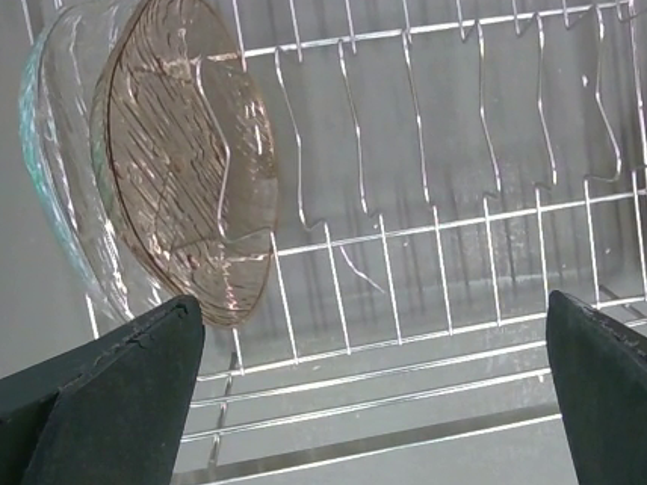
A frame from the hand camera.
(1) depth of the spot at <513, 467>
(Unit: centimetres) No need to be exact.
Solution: around 37 cm
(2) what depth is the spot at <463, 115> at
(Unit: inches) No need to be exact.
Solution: around 14 in
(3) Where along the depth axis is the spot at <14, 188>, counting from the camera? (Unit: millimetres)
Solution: around 343 mm
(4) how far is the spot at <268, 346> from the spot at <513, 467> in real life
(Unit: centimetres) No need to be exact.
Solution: around 18 cm
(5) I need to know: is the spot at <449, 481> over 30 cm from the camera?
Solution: yes
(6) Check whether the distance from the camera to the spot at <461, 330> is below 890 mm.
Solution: yes
